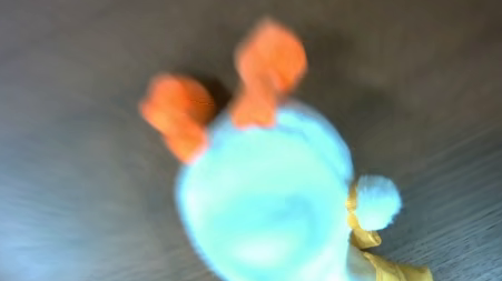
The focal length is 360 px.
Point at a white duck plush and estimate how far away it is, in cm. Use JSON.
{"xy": [281, 214], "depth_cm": 13.5}
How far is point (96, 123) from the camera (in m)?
0.187
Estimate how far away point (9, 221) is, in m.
0.186
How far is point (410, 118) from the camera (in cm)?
19.7
